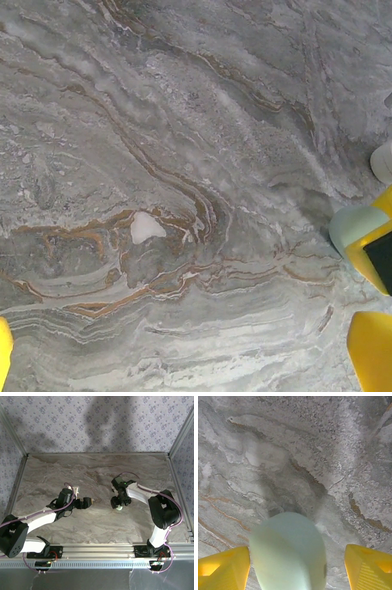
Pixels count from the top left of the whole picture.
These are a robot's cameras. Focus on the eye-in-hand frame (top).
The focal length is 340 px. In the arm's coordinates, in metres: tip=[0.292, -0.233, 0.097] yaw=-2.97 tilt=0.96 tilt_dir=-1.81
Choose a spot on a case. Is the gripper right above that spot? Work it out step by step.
Case: pixel (353, 225)
Where the gripper would land: (92, 340)
Offset right in the picture ≈ 0.191 m
Offset up in the picture ≈ 0.084 m
Picture right, in the arm's axes = (cos(yaw), sin(yaw)) = (cos(-2.97), sin(-2.97)) = (-0.985, -0.171)
Picture up, in the arm's axes = (-sin(yaw), cos(yaw)) = (0.171, -0.985)
Move = offset right × picture right + offset up × picture up = 0.191 × (-0.985, -0.171) + 0.084 × (0.171, -0.985) = (-0.174, -0.115) m
Target = tip + move = (0.292, -0.233) + (-0.174, -0.115) = (0.118, -0.348) m
Length of the move = √((-0.174)² + (-0.115)²) = 0.209 m
Lined up (within 0.02 m)? 0.209 ≥ 0.02, so no
